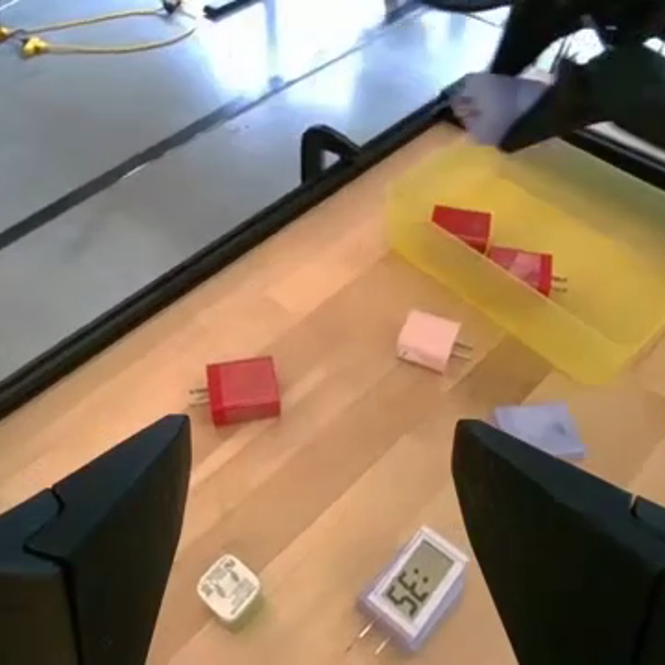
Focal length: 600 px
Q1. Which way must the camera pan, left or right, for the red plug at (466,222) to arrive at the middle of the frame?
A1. right

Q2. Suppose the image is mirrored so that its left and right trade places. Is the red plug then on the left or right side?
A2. left

